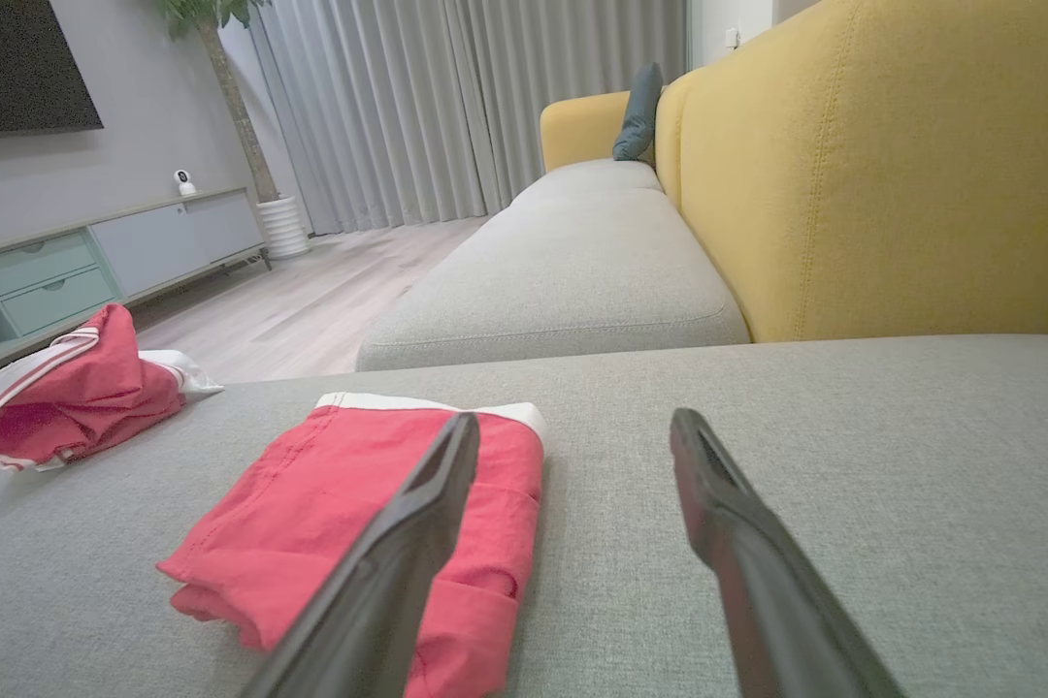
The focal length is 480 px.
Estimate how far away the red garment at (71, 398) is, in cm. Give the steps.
True size ≈ 9.6 cm
Edge pixels: (42, 350), (102, 449)
Size in pixels = √((102 - 42)² + (449 - 350)²) = 116 px
Depth = focal length · true size / size in pixels = 480 · 9.6 / 116 = 39.7 cm
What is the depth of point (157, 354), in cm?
47.8
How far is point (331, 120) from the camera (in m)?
3.543
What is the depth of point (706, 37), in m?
2.439
